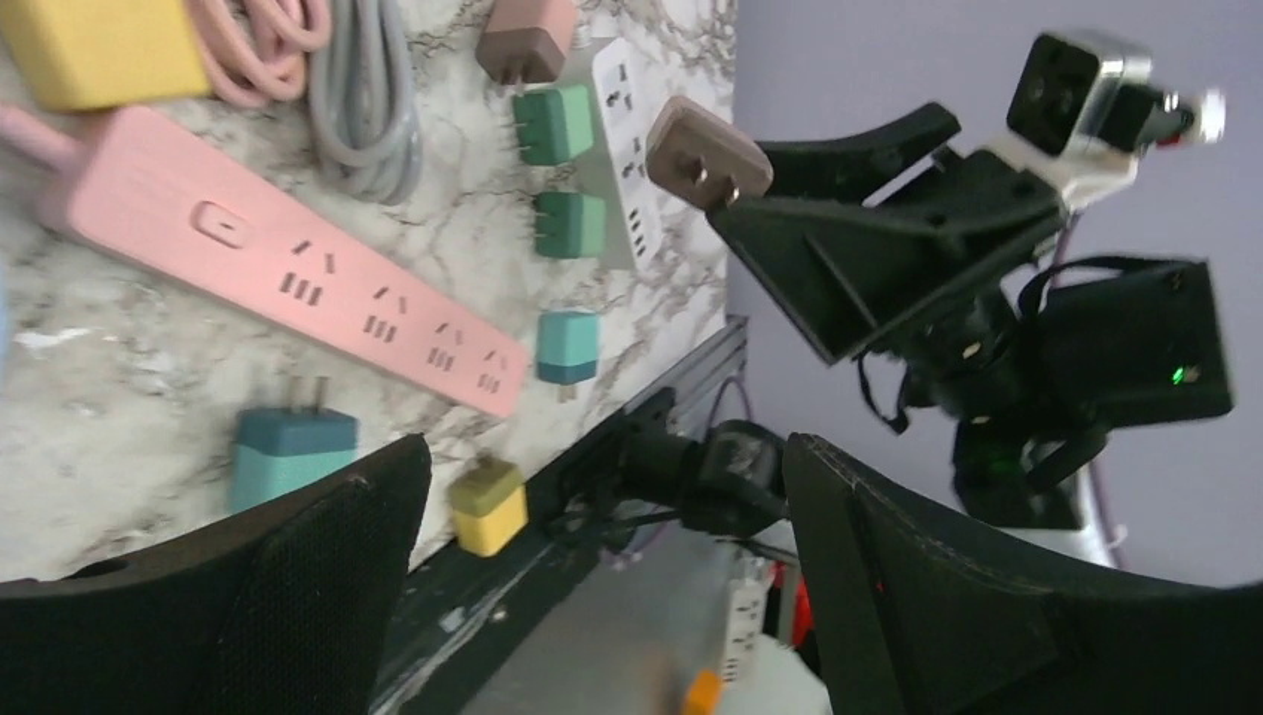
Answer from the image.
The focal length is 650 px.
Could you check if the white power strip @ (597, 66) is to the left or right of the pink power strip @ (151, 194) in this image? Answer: right
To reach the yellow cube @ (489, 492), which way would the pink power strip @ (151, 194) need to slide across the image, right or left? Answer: right
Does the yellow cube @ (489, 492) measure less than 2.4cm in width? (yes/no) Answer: no
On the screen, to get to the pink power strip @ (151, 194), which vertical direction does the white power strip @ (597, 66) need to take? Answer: down
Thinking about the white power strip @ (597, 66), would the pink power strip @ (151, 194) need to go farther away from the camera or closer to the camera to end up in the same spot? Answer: farther
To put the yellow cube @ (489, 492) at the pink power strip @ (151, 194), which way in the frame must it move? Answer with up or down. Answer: up
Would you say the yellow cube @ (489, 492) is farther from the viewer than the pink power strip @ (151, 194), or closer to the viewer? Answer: farther
